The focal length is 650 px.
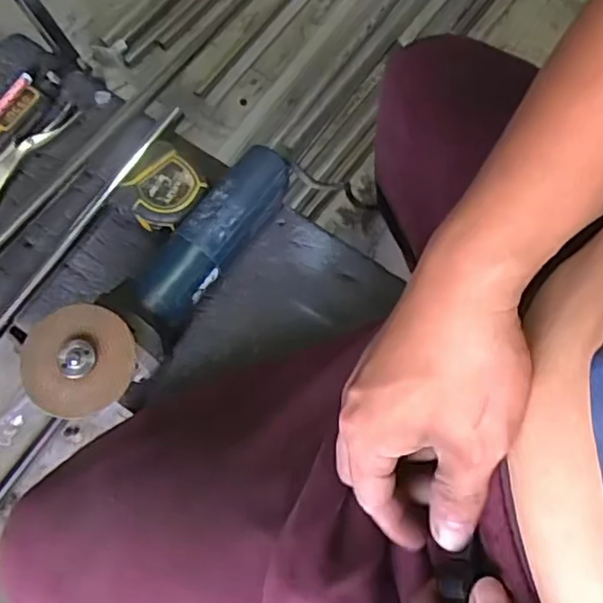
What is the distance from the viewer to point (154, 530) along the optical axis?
45.2 centimetres

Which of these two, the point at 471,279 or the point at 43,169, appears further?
the point at 43,169

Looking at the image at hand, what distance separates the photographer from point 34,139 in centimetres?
64.7

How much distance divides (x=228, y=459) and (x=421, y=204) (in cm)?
34.5

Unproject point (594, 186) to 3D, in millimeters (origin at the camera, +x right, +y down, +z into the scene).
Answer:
(125, -49, 275)

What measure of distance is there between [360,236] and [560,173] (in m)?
0.781

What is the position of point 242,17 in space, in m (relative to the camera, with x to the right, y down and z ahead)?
(-0.104, -0.501, 1.140)

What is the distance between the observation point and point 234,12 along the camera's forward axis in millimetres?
1145

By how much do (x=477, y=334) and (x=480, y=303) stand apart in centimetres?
1.4

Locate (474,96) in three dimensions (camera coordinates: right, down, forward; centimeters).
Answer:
(17.2, -20.5, 64.4)

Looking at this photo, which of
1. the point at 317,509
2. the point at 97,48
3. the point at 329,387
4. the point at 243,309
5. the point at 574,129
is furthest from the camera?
the point at 97,48

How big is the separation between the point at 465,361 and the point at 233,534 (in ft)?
0.716

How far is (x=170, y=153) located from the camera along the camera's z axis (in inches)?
23.95

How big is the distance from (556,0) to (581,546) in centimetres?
115.3

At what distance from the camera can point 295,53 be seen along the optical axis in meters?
1.138

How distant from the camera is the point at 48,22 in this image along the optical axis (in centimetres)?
96.8

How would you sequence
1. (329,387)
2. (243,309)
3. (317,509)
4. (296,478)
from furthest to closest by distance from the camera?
(243,309) → (329,387) → (296,478) → (317,509)

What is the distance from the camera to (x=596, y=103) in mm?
267

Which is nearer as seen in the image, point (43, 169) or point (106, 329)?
point (106, 329)

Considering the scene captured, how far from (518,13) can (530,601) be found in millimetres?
1106

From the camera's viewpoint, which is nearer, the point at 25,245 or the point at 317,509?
the point at 317,509

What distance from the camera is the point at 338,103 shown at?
110.6 centimetres

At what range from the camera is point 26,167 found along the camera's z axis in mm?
648
